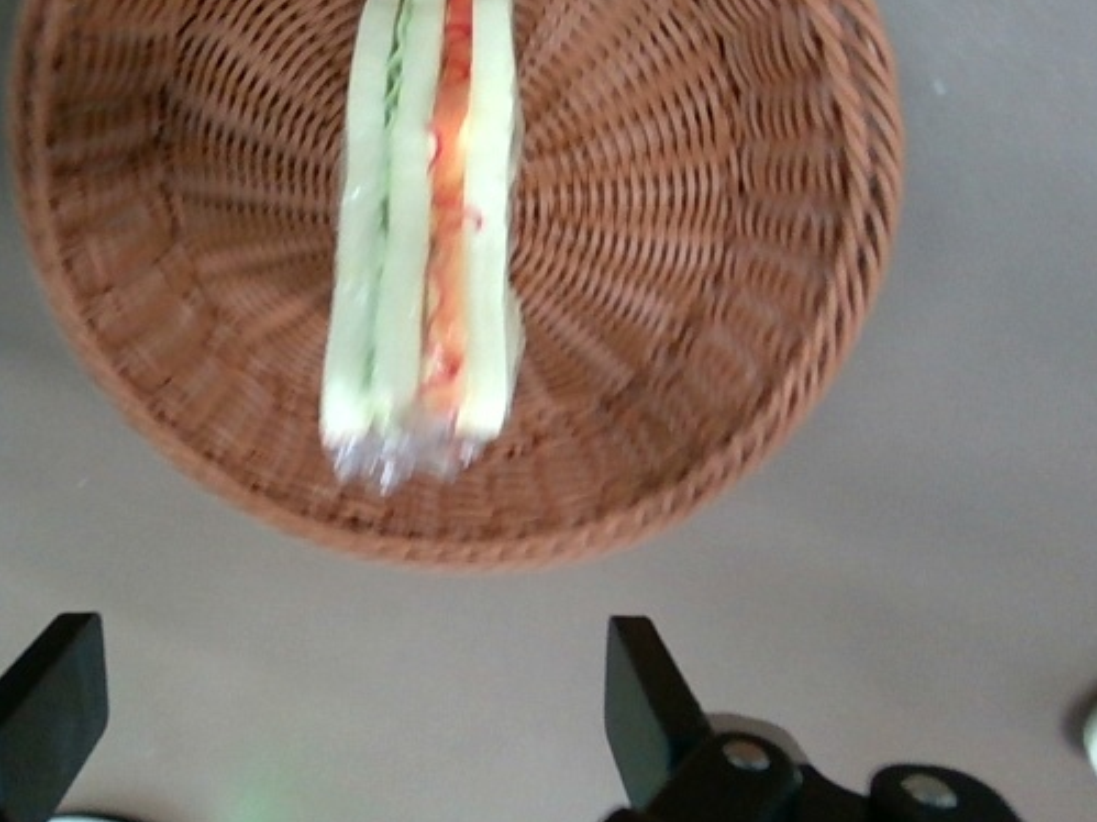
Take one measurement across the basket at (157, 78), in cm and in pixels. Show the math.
Physical size ≈ 28.7 cm
Opposite edges: (18, 190), (898, 190)
Size in pixels = 898 - 18 = 880 px
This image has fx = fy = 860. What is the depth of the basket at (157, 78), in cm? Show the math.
Depth = focal length · physical size / size in pixels = 860 · 28.7 / 880 = 28.0 cm
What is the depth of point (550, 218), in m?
0.311
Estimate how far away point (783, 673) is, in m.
0.433
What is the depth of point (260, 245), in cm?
33.7
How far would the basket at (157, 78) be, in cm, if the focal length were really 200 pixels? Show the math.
Depth = focal length · physical size / size in pixels = 200 · 28.7 / 880 = 6.5 cm
